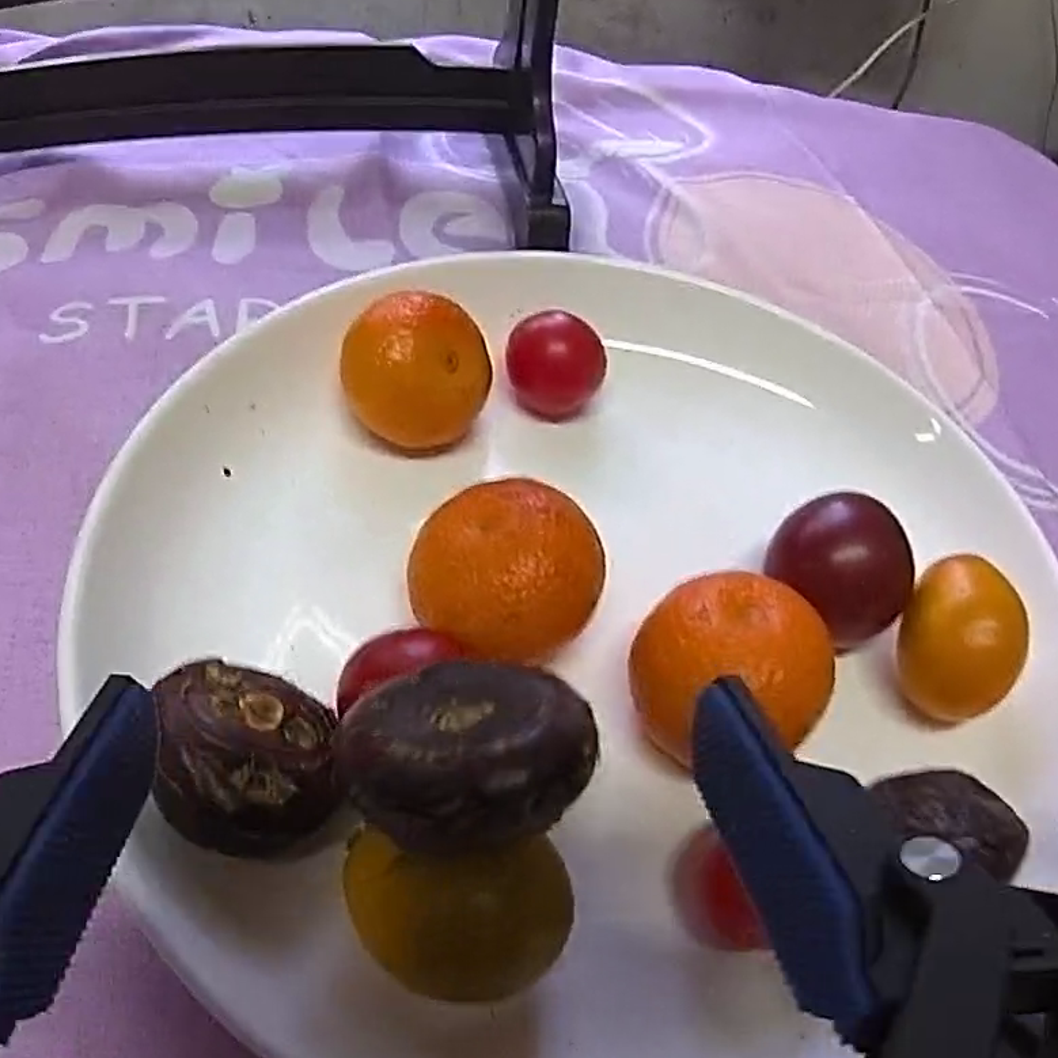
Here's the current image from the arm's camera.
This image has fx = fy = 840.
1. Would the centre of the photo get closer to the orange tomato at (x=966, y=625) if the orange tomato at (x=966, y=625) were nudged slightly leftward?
yes
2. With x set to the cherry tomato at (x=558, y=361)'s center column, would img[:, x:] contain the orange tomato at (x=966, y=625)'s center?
yes
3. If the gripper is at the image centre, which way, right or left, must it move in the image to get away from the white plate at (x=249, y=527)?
right
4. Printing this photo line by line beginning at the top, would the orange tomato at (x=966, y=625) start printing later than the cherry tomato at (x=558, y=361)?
yes
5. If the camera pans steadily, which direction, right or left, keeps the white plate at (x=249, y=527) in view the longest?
left
